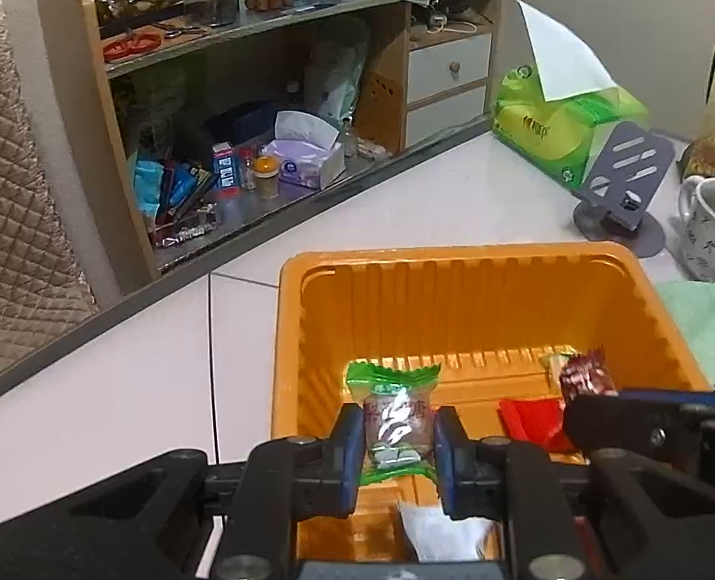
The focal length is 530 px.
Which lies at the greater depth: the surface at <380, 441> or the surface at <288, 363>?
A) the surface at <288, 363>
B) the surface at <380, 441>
A) the surface at <288, 363>
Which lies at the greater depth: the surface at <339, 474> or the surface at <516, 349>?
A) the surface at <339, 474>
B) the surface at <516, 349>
B) the surface at <516, 349>
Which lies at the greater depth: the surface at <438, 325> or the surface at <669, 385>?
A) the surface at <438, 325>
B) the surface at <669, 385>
A) the surface at <438, 325>
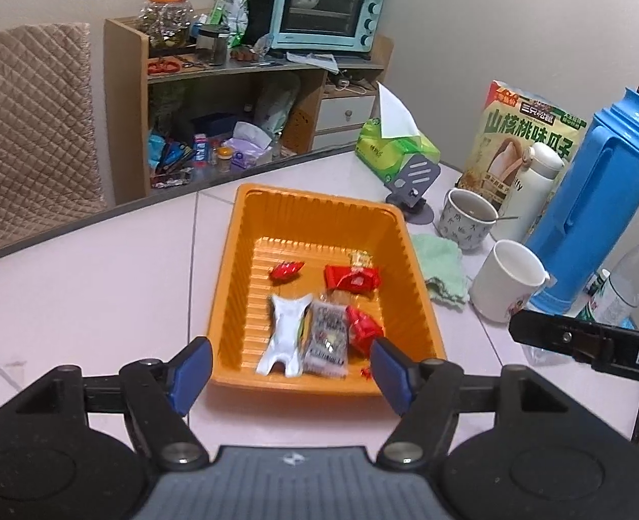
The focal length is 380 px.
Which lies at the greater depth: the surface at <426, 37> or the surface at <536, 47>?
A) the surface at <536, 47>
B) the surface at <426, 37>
B) the surface at <426, 37>
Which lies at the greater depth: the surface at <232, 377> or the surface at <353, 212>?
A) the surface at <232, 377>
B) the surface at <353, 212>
B) the surface at <353, 212>
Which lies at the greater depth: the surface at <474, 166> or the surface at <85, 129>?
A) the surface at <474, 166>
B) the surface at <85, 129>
B) the surface at <85, 129>
